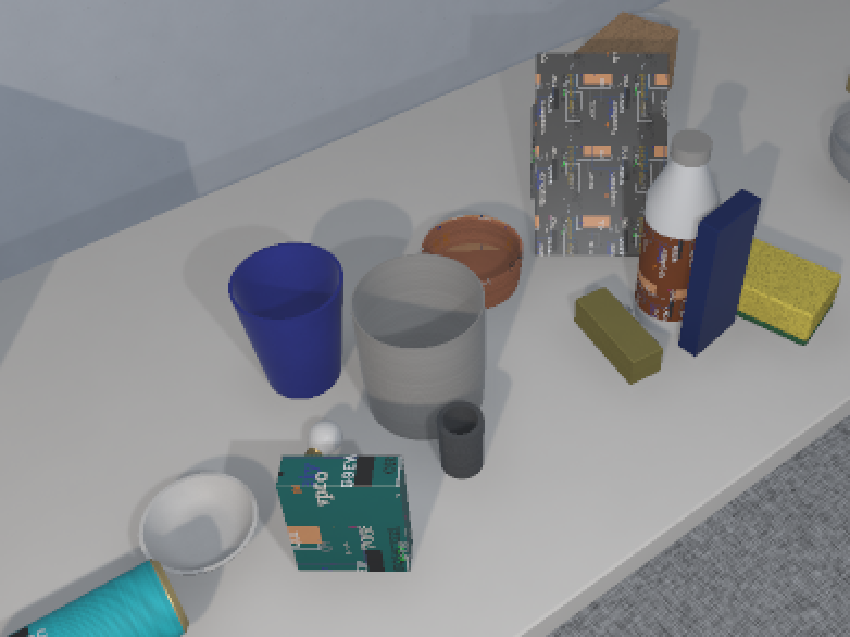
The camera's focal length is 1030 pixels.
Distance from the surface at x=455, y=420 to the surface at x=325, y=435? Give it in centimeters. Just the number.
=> 9.8
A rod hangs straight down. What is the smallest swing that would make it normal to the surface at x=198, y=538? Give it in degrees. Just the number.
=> 0
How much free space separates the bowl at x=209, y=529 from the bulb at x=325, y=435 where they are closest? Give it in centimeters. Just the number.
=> 4.1
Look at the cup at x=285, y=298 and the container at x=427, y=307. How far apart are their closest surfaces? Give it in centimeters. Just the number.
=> 1.2
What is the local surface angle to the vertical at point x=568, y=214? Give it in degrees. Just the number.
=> 41
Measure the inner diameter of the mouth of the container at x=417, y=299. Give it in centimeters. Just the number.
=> 9.6
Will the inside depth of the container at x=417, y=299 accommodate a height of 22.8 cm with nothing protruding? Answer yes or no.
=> No.
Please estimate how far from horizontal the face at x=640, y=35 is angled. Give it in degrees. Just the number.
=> 0
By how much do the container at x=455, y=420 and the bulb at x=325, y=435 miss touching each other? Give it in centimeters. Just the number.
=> 7.4
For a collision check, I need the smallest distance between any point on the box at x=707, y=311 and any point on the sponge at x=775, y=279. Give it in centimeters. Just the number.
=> 0.6
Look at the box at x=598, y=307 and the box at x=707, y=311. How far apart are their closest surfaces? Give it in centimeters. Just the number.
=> 2.9
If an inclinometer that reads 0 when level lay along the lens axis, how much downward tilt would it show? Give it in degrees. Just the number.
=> 46
